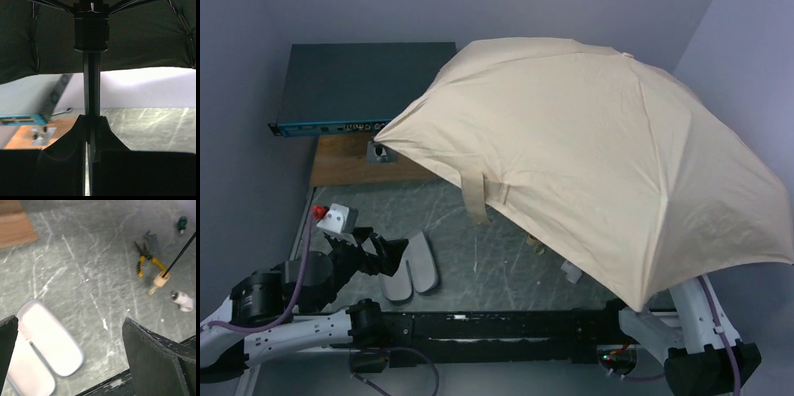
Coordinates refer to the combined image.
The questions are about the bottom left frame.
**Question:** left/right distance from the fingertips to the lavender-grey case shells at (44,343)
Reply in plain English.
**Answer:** It comes to 0.070m left.

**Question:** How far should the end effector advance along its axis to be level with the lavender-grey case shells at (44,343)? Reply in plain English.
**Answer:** Roughly 0.091m.

